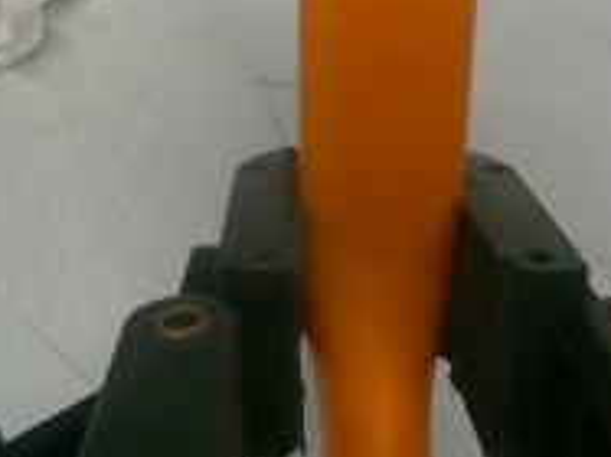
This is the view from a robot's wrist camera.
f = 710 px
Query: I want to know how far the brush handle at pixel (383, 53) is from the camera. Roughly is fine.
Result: About 8 centimetres.
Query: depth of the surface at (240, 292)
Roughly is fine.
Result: About 8 centimetres.
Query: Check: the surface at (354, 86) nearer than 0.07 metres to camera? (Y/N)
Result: N.
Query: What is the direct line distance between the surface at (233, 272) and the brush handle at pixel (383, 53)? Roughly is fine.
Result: About 3 centimetres.
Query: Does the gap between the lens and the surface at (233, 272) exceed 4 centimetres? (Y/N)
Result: Y.
